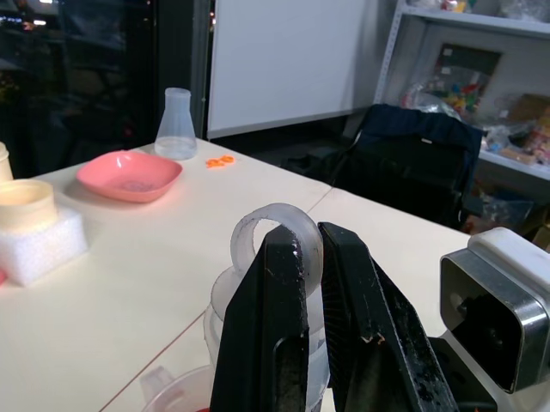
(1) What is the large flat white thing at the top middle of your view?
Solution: It is a whiteboard.
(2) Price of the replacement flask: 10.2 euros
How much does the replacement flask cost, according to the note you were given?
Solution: 10.2 euros
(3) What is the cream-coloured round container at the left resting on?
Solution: It is resting on a white foam-like block.
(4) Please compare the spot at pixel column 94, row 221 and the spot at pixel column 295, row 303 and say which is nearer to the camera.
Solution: the spot at pixel column 295, row 303
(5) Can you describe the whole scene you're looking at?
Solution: I see a pale tabletop with a few containers and small items on it, and my black gripper fingers are in front holding a translucent ring-shaped part. Behind the table are a whiteboard, a dark chair and shelves filled with assorted items. A dark window is at the upper left.
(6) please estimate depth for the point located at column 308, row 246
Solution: approx. 8.7 centimetres
